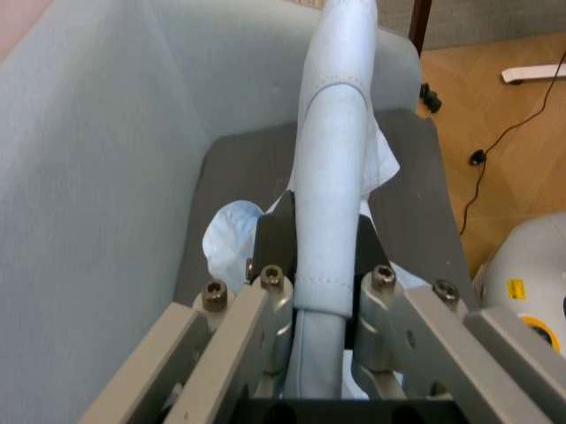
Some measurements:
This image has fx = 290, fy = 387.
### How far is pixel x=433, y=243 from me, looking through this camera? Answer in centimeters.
Depth: 56.2 cm.

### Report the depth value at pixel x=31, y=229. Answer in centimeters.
Roughly 35.3 cm from the viewpoint.

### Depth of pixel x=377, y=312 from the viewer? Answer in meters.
Estimated at 0.094 m.

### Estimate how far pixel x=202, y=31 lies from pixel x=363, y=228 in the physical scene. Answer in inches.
Approximately 24.3 in.

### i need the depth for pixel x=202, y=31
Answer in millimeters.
Maybe 620 mm.

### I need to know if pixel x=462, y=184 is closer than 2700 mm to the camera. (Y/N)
Y.

